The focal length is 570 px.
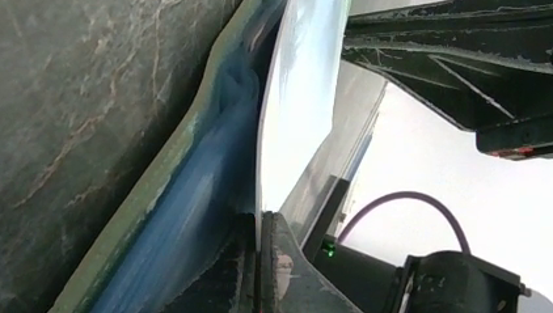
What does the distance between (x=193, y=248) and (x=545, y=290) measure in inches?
28.59

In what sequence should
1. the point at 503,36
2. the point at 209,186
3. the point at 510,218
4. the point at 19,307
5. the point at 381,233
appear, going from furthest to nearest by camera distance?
the point at 381,233 → the point at 510,218 → the point at 503,36 → the point at 209,186 → the point at 19,307

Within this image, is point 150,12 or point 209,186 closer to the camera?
point 150,12

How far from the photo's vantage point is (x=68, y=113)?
2.92 inches

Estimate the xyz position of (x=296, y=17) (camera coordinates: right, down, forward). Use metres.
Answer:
(0.005, -0.035, 0.141)

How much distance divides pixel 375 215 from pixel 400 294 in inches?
13.96

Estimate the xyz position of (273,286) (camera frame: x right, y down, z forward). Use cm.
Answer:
(-0.1, 2.1, 9.4)

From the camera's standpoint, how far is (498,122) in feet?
0.77

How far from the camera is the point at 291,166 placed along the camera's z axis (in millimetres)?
172

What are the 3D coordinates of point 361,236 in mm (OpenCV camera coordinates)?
(116, 110, 784)

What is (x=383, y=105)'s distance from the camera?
698 millimetres

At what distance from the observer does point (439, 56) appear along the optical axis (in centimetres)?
21.2

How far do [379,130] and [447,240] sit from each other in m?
0.17

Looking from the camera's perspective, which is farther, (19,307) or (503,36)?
(503,36)

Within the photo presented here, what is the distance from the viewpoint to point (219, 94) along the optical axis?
4.77 inches

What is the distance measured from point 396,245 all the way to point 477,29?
602 mm

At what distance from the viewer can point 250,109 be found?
0.436ft

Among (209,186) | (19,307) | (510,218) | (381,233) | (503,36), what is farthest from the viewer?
(381,233)

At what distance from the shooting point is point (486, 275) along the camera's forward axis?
40.4 cm

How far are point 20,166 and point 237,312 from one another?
0.121 feet

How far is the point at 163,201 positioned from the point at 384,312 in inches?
12.96

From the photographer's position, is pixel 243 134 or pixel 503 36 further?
pixel 503 36

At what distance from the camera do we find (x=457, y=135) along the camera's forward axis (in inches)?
26.85
